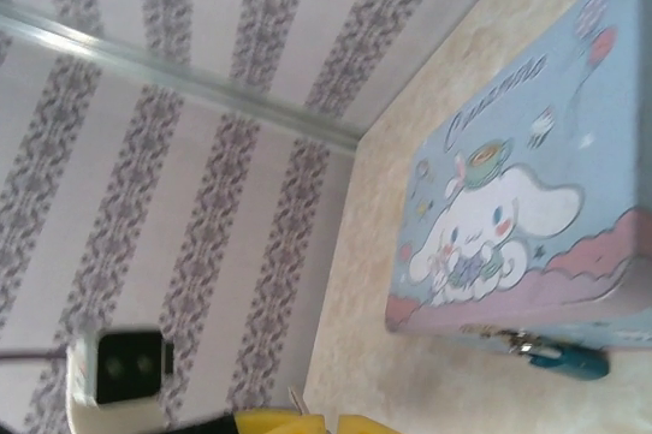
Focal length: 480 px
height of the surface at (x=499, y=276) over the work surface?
about 0.075 m
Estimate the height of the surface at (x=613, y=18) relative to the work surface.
about 0.076 m
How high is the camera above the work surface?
about 0.186 m
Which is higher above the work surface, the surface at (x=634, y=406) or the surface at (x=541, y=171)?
the surface at (x=541, y=171)
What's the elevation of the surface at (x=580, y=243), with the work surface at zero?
about 0.075 m
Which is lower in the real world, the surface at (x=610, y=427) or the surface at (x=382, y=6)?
the surface at (x=610, y=427)
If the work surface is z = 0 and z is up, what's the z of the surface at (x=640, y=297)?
about 0.064 m
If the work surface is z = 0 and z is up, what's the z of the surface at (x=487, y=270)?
about 0.075 m
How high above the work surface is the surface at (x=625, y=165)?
about 0.075 m
